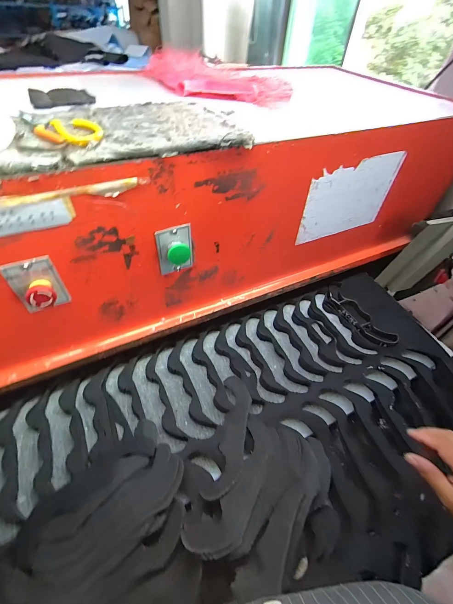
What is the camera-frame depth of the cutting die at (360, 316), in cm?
74.3
